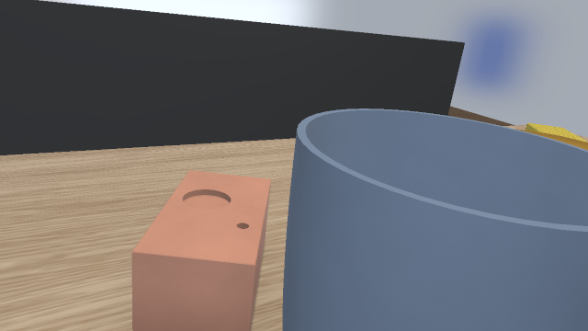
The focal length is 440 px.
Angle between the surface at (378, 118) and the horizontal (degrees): 90 deg
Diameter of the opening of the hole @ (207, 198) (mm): 34 mm
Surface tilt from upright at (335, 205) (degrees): 0 deg
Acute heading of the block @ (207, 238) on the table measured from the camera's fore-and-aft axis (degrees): 1 deg
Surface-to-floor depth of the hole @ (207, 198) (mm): 5 mm
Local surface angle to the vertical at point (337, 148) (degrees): 1 deg
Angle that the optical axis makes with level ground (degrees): 19 deg
